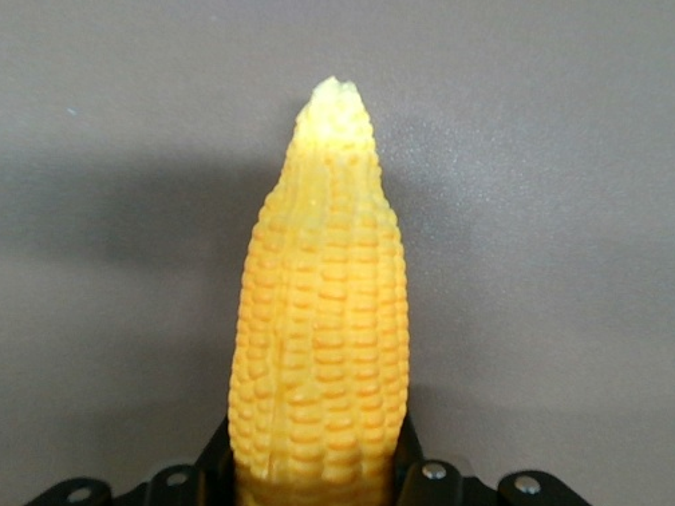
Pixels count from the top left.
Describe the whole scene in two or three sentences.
A yellow ear of corn with no husk lies between the black parts of a gripper at the bottom of the photo. Behind it is a plain grey surface with soft shadows on it.
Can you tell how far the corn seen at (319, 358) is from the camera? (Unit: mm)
Around 116mm.
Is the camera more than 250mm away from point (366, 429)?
No.
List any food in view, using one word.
Corn
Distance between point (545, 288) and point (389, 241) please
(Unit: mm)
Around 66mm.
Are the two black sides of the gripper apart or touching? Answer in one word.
Apart
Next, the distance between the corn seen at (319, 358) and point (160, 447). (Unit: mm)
Around 83mm.
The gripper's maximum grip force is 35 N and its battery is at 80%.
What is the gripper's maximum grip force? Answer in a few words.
35 N
